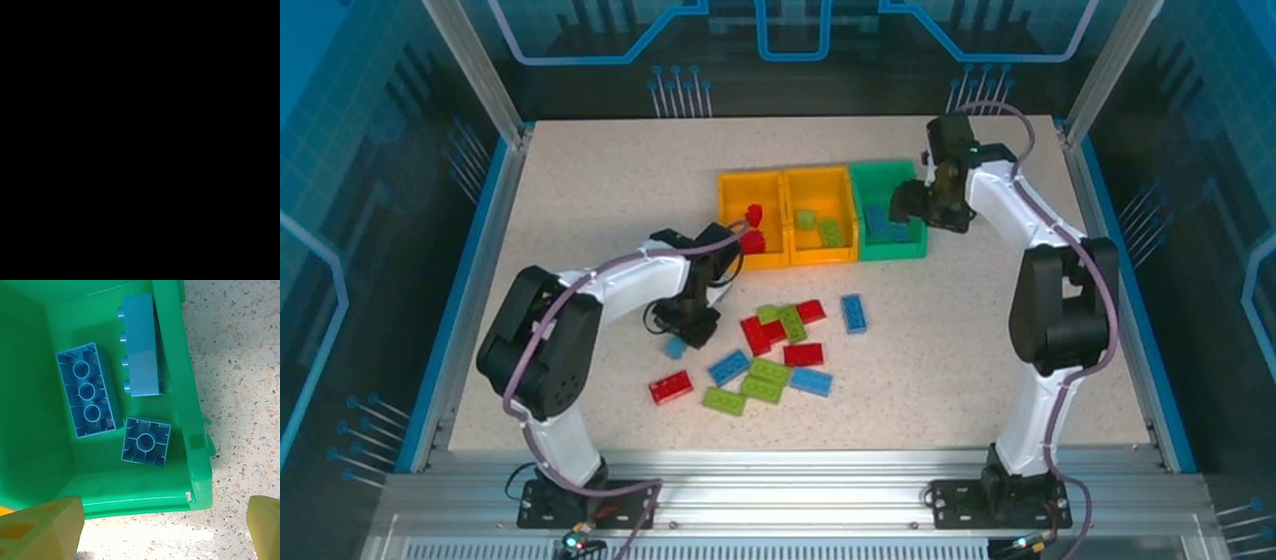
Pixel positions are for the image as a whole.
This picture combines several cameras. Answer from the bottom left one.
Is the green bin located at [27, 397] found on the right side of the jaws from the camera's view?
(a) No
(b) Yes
a
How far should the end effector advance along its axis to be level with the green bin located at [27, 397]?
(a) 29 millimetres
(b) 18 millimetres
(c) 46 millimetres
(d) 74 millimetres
d
